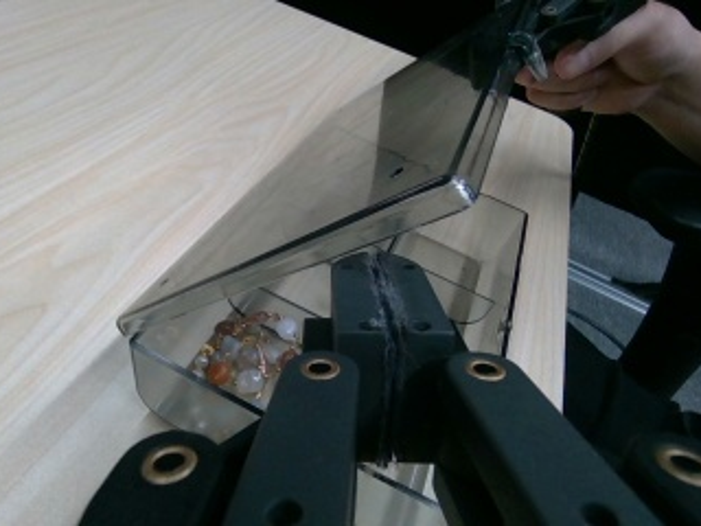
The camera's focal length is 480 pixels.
### Camera distance of the point at (82, 472)? In centimeters, please. A rough figure will do. Use a full sentence.
The camera is separated from the point at (82, 472) by 16 cm.

### How far away does the point at (60, 367) sit from the point where this was shot? In centimeters, please. A rough figure will do. Use a full sentence.
The point at (60, 367) appears at a camera distance of 19 cm.

### What depth would a depth sensor at the camera report for the point at (546, 452)? In centimeters, please. A rough figure will do. Use a full sentence.
The point at (546, 452) sits 6 cm from the camera.

### Find the distance between the point at (474, 336) and the camera. In centimeters, please. A rough figure will do. Use a full sentence.
The distance from the camera to the point at (474, 336) is 25 cm.

